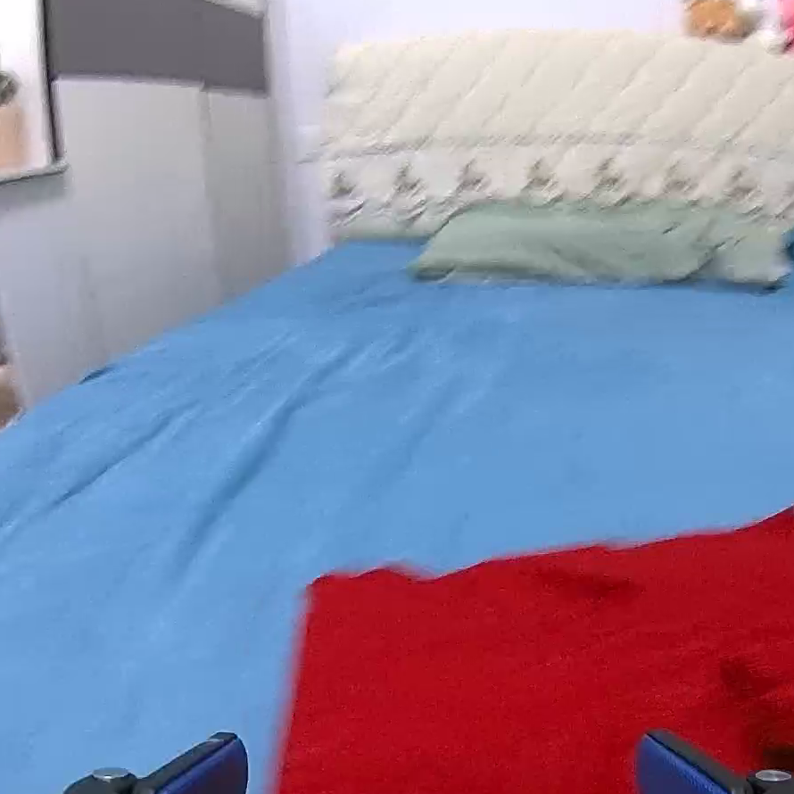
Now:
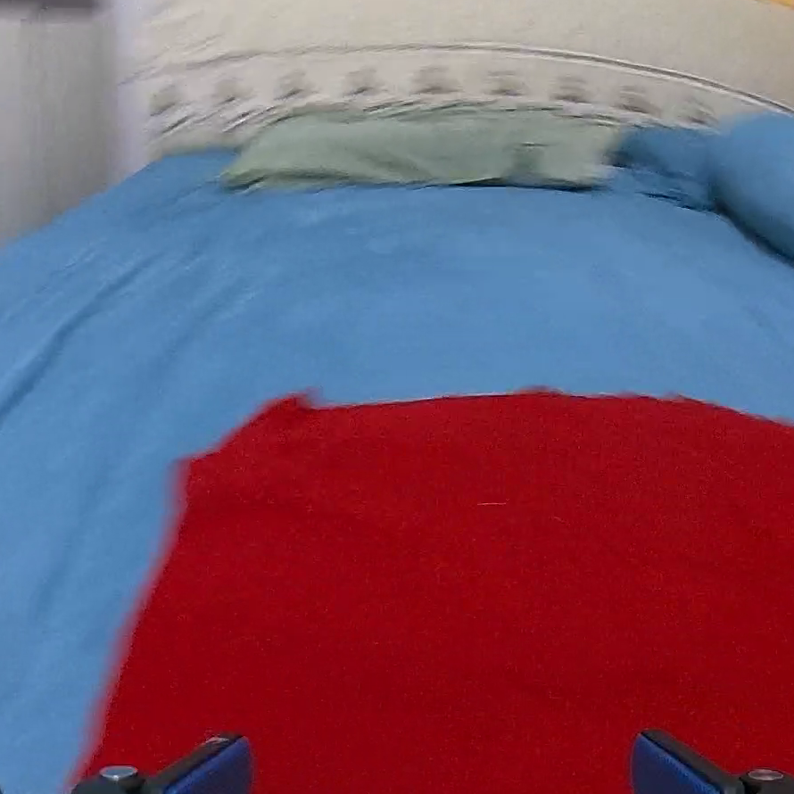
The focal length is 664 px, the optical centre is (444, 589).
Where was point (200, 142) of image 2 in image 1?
[380, 229]
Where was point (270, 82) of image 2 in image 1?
[447, 171]
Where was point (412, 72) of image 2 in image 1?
[588, 165]
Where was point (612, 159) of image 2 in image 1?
[793, 255]
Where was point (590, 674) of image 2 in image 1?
out of view
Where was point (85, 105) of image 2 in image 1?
[260, 185]
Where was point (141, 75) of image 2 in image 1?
[318, 157]
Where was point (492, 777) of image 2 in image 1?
out of view
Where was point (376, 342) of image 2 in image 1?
[626, 452]
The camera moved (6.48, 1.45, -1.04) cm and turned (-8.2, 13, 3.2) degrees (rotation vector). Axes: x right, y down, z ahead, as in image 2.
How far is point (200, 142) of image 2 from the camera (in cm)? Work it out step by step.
Same point in image 1: (380, 229)
Lens distortion: too large to triangulate
Depth: about 126.8 cm
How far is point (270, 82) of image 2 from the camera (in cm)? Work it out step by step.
Same point in image 1: (447, 171)
Lens distortion: too large to triangulate
Depth: about 119.1 cm
